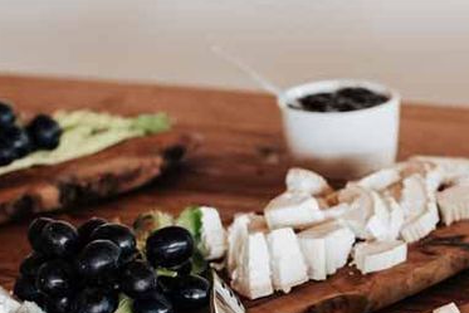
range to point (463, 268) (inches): 46
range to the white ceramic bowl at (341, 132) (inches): 51
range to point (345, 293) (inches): 44
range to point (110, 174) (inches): 52
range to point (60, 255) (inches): 43
